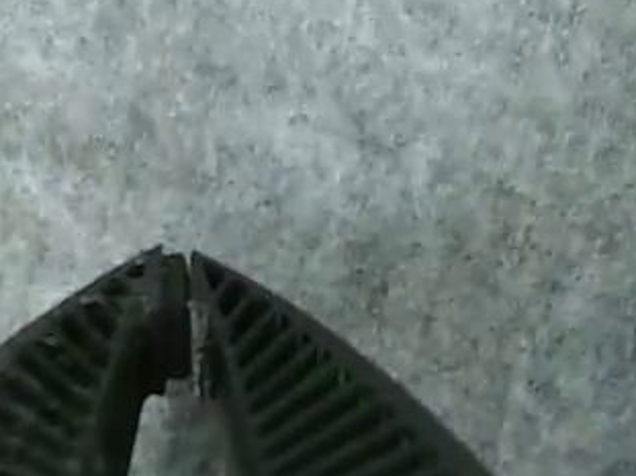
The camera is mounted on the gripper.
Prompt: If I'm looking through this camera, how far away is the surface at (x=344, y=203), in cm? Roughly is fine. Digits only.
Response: 15

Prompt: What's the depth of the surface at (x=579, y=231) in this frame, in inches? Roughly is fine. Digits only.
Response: 6

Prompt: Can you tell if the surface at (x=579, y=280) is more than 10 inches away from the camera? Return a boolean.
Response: false

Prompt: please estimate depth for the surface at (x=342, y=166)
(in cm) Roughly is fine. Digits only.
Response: 15

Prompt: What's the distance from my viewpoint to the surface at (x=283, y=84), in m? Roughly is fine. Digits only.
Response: 0.15

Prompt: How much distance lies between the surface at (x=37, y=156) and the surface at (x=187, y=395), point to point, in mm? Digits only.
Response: 44

